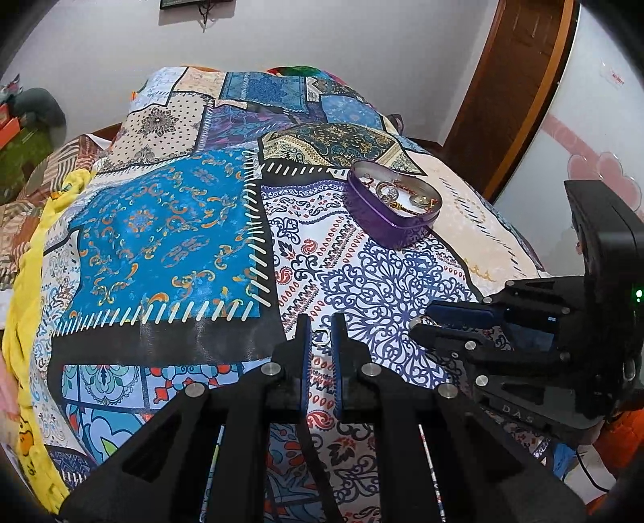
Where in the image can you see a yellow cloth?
(28, 290)

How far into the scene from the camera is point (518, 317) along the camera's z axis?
126 millimetres

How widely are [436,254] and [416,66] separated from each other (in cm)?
189.3

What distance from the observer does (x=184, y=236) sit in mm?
180

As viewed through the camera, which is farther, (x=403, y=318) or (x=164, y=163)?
(x=164, y=163)

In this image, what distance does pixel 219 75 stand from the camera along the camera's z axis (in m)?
0.556

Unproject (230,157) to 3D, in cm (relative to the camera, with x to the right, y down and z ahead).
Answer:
(-11.7, -12.9, 28.2)

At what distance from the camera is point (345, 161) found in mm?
304

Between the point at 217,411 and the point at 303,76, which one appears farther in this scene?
the point at 303,76

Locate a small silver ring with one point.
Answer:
(320, 334)

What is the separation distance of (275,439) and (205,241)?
5.87 inches

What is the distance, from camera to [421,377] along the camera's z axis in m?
0.137

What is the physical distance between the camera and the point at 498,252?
0.755 ft

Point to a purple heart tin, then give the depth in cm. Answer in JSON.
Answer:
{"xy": [392, 215], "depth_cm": 18.7}

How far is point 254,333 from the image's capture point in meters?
0.149

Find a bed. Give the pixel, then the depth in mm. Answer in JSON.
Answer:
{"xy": [160, 225], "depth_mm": 198}

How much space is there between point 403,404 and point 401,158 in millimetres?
362

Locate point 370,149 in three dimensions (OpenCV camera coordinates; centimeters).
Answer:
(7.1, -16.3, 33.6)

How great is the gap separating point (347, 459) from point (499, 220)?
14.49 inches

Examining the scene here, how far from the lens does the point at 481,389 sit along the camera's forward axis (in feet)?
0.292

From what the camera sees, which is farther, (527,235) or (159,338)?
(527,235)
